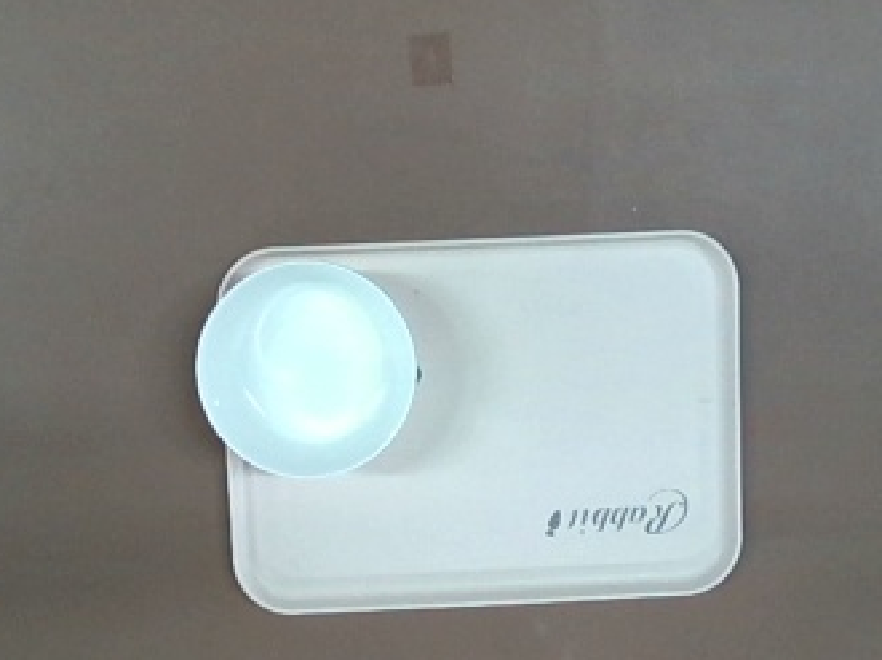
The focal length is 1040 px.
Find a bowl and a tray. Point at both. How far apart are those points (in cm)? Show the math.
Bowl: pixel (303, 364), depth ≈ 59.7 cm
Tray: pixel (559, 466), depth ≈ 62.1 cm
Offset in the image plane ≈ 16.3 cm
Depth offset = 62.1 − 59.7 = 2.4 cm
Straight-line distance = √(offset in the image plane² + depth offset²) = √(16.3² + 2.4²) = 16.5 cm
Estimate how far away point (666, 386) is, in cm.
61.7
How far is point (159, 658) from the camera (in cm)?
62.9
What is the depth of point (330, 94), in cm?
60.1
